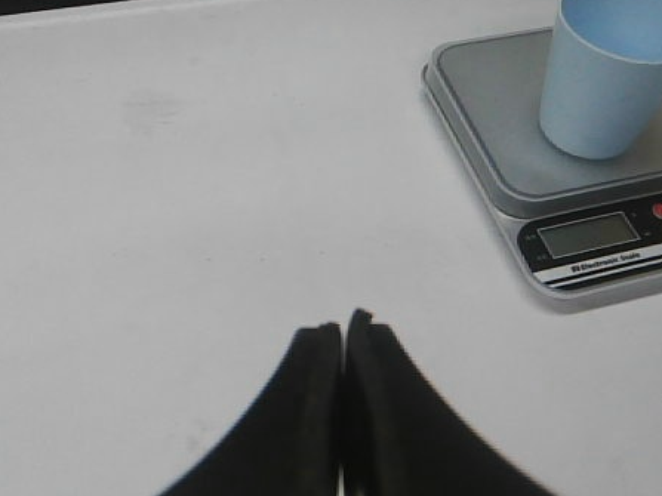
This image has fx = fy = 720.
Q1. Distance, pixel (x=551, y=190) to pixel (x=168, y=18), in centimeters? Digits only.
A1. 32.6

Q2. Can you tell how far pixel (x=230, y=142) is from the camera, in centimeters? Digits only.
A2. 48.1

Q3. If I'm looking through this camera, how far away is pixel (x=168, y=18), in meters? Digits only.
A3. 0.559

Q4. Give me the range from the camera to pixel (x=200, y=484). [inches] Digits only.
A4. 2.9

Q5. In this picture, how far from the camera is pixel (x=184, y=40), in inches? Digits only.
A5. 21.4

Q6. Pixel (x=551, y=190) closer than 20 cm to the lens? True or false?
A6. False.

